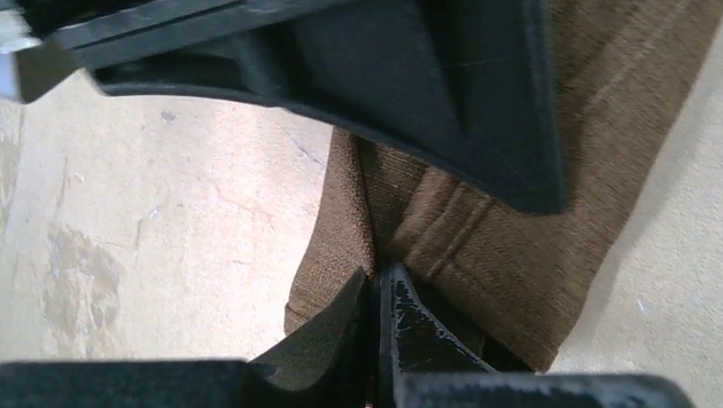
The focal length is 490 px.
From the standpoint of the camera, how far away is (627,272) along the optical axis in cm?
14.6

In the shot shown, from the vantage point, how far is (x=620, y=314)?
14.9cm

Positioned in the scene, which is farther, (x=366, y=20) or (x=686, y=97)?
(x=686, y=97)

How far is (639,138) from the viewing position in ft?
0.438

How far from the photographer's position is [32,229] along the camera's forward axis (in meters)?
0.351

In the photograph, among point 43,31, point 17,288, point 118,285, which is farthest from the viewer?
point 17,288

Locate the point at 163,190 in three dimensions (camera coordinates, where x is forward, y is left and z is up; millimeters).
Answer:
(269, 103, 7)

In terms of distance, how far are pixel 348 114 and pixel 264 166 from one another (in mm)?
115

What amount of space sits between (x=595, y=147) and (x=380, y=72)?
68 mm

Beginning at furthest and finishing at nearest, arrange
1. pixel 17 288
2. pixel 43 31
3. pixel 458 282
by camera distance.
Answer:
1. pixel 17 288
2. pixel 458 282
3. pixel 43 31

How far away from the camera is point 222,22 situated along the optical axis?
98 millimetres

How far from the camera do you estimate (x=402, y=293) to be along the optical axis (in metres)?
0.122

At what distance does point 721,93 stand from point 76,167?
1.088ft

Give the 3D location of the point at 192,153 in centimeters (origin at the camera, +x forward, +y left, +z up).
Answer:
(25.4, 8.4, 2.6)

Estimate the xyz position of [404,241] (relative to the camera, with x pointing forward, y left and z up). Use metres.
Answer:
(0.163, -0.015, -0.012)

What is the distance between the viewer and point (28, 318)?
36.4 cm

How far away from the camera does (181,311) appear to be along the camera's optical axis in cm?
27.0

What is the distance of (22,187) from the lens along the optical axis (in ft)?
1.164

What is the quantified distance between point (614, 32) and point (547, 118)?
40 mm

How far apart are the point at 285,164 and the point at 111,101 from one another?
13.3 centimetres

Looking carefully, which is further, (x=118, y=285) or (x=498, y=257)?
(x=118, y=285)

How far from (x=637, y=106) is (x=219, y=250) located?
0.638ft

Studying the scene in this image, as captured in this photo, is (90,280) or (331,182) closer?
(331,182)
